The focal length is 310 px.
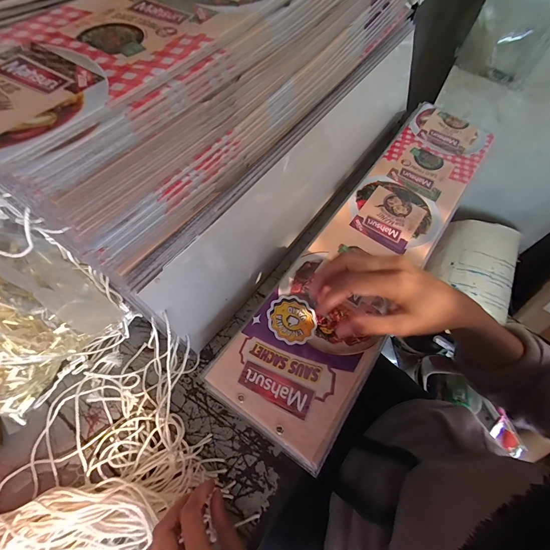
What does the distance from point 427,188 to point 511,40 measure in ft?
1.430

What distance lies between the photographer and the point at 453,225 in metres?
0.888

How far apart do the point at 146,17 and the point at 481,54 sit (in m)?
0.735

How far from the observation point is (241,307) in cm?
38.9

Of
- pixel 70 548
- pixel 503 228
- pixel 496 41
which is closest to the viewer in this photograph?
pixel 70 548

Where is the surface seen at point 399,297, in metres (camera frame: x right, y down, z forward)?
(0.098, 0.018, 0.242)

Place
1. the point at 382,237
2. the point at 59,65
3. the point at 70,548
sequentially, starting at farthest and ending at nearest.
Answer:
the point at 382,237, the point at 70,548, the point at 59,65

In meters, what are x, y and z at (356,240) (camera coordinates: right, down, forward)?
(0.104, -0.044, 0.392)

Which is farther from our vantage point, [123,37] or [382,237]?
[382,237]

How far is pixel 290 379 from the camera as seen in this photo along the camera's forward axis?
1.018ft

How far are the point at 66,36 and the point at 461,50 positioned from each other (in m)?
0.815

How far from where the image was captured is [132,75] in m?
0.188

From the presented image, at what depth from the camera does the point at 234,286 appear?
0.360 m

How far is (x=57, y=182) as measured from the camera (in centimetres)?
16.2

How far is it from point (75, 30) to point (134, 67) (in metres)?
0.068

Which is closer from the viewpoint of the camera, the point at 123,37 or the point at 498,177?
the point at 123,37

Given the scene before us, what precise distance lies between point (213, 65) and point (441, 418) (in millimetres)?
503

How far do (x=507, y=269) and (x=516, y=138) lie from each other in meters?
0.336

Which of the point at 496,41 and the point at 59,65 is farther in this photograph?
the point at 496,41

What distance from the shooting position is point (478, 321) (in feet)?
0.877

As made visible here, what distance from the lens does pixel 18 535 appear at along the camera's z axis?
26.6 cm

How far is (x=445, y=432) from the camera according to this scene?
41.9 centimetres

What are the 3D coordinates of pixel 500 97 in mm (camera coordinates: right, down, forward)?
(499, -391, 681)
